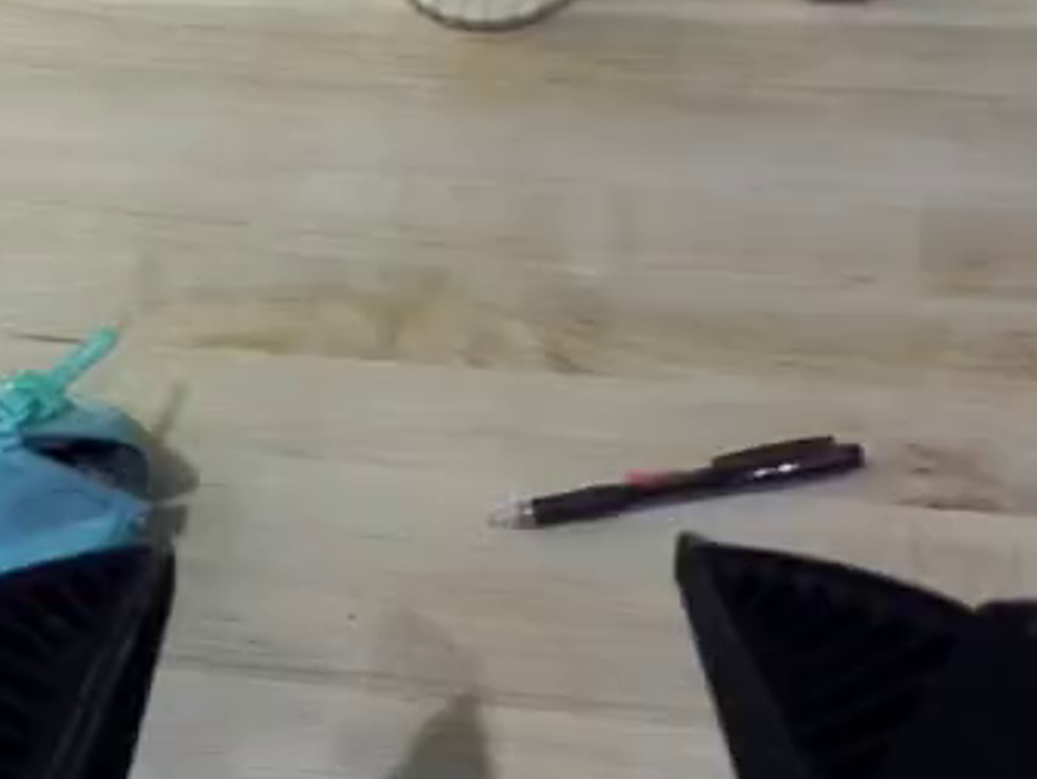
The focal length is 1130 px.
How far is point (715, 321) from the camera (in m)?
0.463
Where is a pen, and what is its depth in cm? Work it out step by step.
Location: (681, 481)
Edges: (495, 514), (862, 449)
Apparent size = sqrt((862 - 495)**2 + (514 - 449)**2) = 373 px
True size ~ 14.2 cm
Distance = focal length * true size / apparent size = 1130 * 14.2 / 373 = 43.0 cm
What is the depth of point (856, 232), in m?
0.470
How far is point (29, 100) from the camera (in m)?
0.542
